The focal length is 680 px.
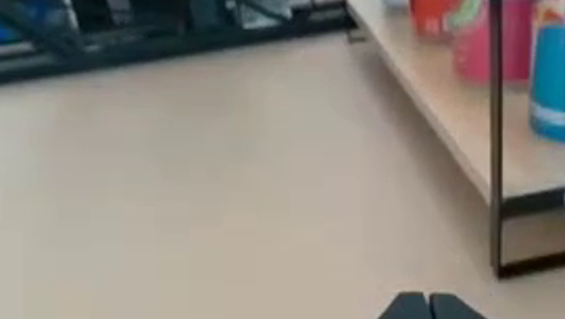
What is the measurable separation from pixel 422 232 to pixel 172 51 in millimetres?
430

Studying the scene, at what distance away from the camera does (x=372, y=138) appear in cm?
47.6

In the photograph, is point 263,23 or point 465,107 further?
point 263,23

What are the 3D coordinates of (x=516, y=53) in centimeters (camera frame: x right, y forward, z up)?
(13.5, 38.1, 6.1)

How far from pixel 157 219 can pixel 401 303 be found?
1.096 ft

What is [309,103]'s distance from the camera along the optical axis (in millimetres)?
555

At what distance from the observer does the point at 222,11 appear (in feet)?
2.367

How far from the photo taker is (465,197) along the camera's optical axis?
15.10 inches

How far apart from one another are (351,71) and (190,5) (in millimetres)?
198

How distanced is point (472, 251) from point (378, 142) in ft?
0.491

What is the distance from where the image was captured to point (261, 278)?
344 millimetres

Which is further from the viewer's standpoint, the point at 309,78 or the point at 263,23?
the point at 263,23

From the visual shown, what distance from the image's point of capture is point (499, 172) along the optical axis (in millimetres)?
289

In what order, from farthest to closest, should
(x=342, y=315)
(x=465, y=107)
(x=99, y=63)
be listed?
1. (x=99, y=63)
2. (x=465, y=107)
3. (x=342, y=315)

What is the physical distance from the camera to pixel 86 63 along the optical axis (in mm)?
713

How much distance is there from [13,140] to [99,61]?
16.1cm

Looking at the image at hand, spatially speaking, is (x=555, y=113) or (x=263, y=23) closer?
(x=555, y=113)

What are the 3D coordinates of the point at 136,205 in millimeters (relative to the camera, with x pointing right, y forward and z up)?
(-90, 440, -30)

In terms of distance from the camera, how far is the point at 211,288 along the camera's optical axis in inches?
13.55

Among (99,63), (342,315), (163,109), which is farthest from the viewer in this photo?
(99,63)

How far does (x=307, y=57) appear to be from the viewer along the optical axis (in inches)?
25.97

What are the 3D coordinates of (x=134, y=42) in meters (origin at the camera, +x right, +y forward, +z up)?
(-0.146, 0.714, 0.116)

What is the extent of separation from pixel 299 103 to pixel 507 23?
8.49 inches
